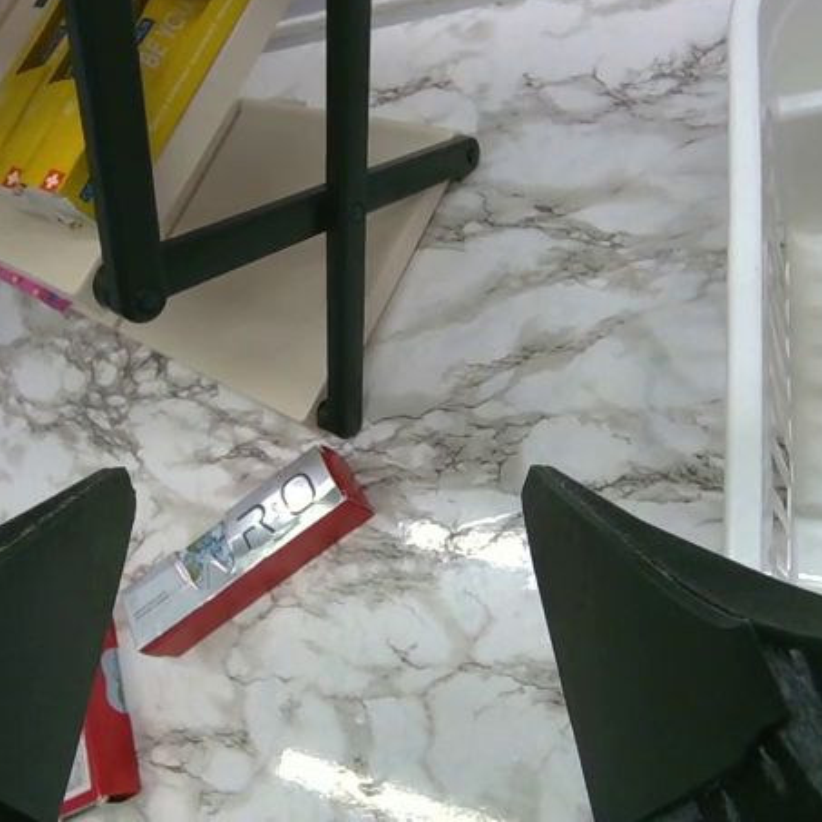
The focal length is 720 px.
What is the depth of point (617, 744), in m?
0.098
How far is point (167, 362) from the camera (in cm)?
62.4
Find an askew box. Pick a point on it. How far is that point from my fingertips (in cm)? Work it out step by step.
Where the fingertips would meet: pixel (324, 484), depth ≈ 14.9 cm
Askew box: pixel (309, 505), depth ≈ 45.8 cm
Forward = object depth - fingertip depth = 45.8 - 14.9 = 30.9 cm
Right of the fingertips ≈ -2.2 cm
Down from the fingertips ≈ 5.4 cm
Total distance = √(forward² + right² + down²) = √(30.9² + (-2.2)² + 5.4²) = 31.4 cm
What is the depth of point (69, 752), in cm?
11.6
